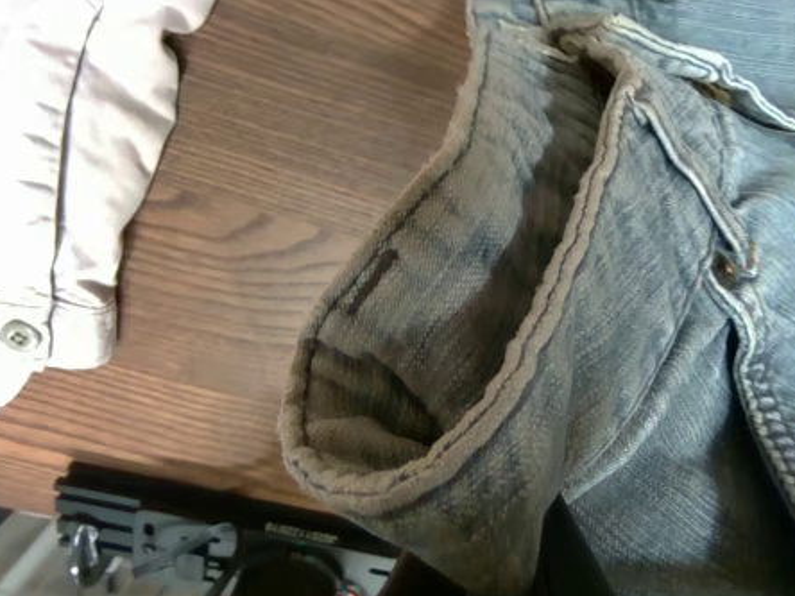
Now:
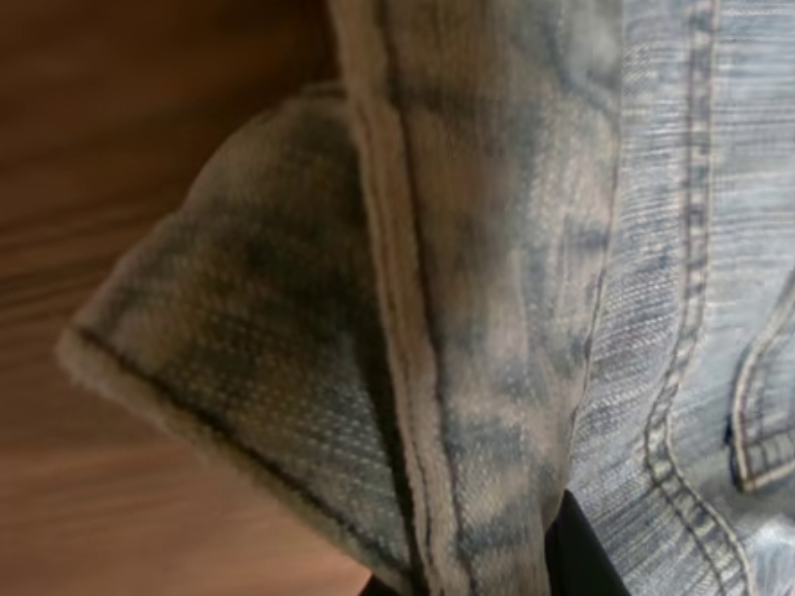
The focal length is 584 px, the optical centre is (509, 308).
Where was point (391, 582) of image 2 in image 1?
on the gripper
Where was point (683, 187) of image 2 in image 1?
out of view
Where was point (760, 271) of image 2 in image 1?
out of view
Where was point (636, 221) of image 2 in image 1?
out of view
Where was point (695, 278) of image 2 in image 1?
out of view
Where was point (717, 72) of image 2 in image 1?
out of view
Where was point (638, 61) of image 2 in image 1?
out of view
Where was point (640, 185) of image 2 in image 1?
out of view
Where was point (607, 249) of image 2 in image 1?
out of view
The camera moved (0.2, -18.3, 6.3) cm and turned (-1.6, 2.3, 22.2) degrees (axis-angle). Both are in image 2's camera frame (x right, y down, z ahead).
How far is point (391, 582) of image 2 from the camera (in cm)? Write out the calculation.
Same point in image 1: it moves with the camera, so can't triangulate
Depth ≈ 6.3 cm
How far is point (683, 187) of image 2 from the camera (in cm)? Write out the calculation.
Same point in image 1: out of view, so can't triangulate
Depth ≈ 15.5 cm
